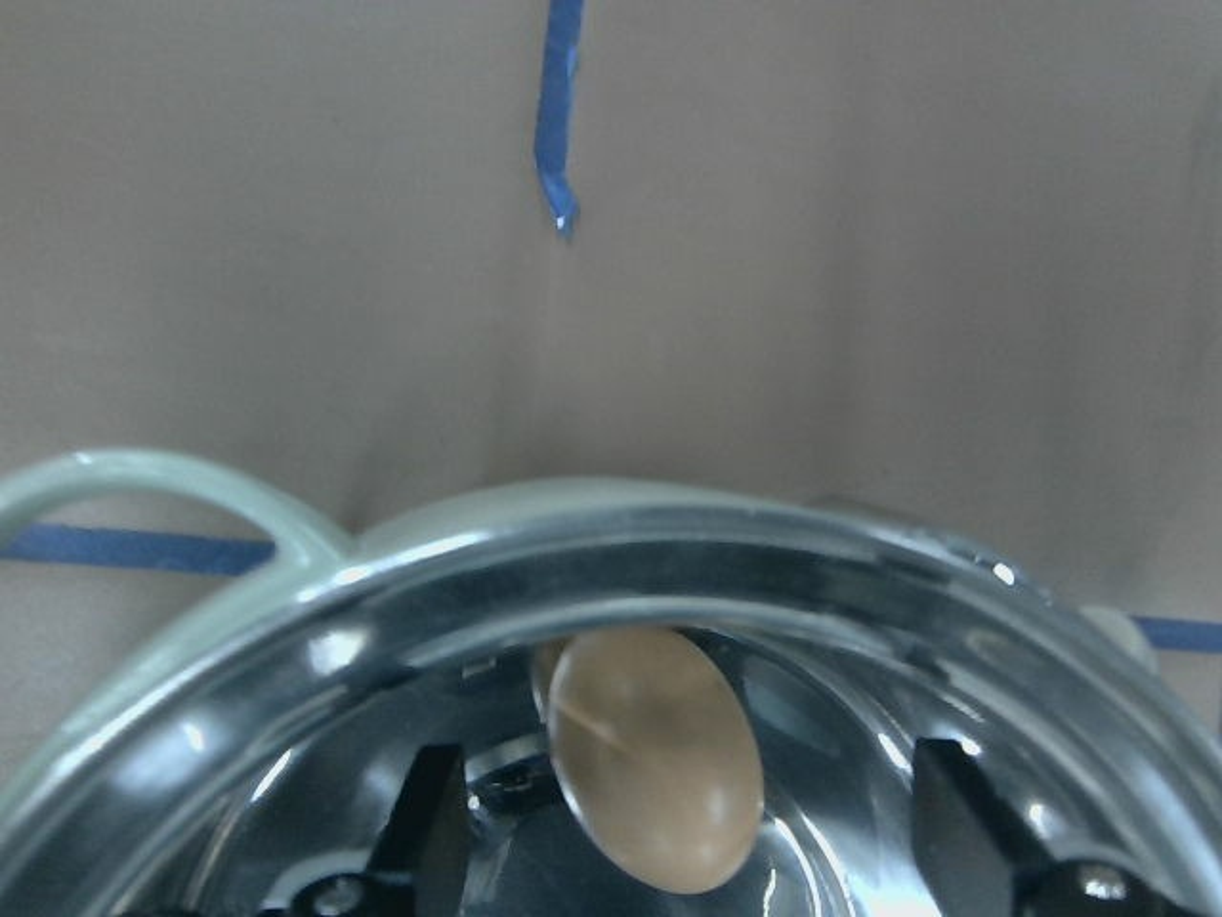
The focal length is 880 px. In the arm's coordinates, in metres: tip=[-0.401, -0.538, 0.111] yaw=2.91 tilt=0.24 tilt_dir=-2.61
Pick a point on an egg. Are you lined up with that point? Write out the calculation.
Egg: at (655, 755)
Going straight down, the gripper lands at: (647, 733)
Error right in the picture ~ 0.002 m
Error up in the picture ~ -0.005 m
Picture right, in the arm's axes = (cos(yaw), sin(yaw)) = (cos(2.91), sin(2.91)) = (-0.973, 0.230)
Picture up, in the arm's axes = (-sin(yaw), cos(yaw)) = (-0.230, -0.973)
Move = error right * picture right + error up * picture up = 0.002 * (-0.973, 0.230) + (-0.005) * (-0.230, -0.973) = (-0.001, 0.005) m
Target = tip + move = (-0.401, -0.538) + (-0.001, 0.005) = (-0.402, -0.533) m
Length of the move = sqrt((-0.001)**2 + 0.005**2) = 0.005 m
Lined up (within 0.02 m)? 0.005 < 0.02, so yes
